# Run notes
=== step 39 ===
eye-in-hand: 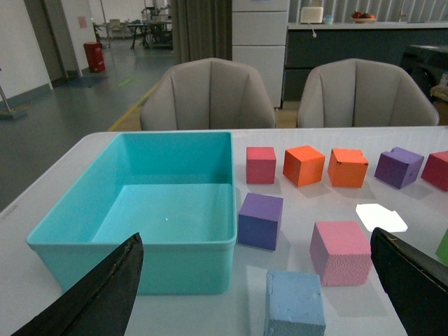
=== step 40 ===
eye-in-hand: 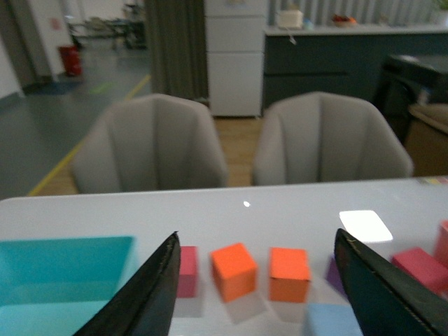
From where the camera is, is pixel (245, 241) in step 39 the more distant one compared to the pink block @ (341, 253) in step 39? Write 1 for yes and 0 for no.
1
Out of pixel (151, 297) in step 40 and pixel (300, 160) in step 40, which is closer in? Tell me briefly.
Pretty sure it's pixel (151, 297) in step 40.
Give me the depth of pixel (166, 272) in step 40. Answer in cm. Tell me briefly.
I'd say 8.2 centimeters.
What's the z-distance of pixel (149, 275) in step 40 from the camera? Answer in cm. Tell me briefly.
7.7 centimeters, roughly.
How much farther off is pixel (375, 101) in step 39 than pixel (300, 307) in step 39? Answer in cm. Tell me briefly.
That's about 71.3 centimeters.
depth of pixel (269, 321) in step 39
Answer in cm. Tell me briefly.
I'd say 27.5 centimeters.
